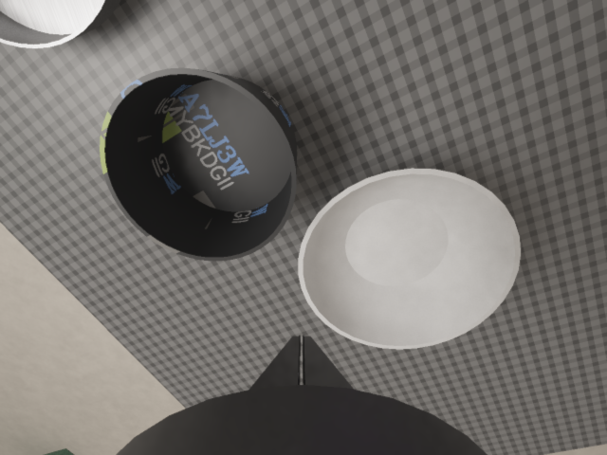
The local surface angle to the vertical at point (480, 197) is 29°.
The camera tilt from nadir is 28°.
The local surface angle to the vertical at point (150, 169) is 5°.
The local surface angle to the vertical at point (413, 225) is 90°.
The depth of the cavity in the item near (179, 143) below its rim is 5 cm.
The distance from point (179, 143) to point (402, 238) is 16 cm.
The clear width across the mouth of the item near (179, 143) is 9 cm.
